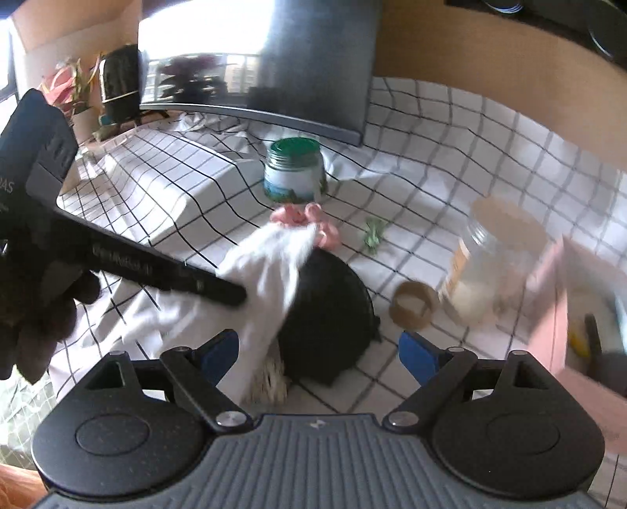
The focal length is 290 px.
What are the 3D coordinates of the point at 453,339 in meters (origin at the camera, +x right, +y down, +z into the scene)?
(0.124, 0.069, 0.239)

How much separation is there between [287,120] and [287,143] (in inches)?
2.44

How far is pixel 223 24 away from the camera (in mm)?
360

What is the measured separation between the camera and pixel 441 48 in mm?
302

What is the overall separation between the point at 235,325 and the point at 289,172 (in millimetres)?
215

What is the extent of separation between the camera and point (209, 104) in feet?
1.600

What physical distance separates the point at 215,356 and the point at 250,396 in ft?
0.359

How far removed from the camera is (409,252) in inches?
12.84

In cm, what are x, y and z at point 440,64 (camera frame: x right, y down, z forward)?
(17.6, -28.1, 31.7)

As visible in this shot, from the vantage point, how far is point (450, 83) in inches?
12.75

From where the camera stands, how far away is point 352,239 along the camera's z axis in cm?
34.1

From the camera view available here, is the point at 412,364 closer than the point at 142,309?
Yes

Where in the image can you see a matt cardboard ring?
[415, 304]

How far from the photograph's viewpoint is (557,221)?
0.302 m

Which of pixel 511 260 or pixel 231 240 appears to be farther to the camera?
pixel 231 240

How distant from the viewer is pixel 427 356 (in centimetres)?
10.1

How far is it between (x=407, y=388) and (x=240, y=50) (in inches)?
20.20

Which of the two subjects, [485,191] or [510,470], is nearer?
[510,470]
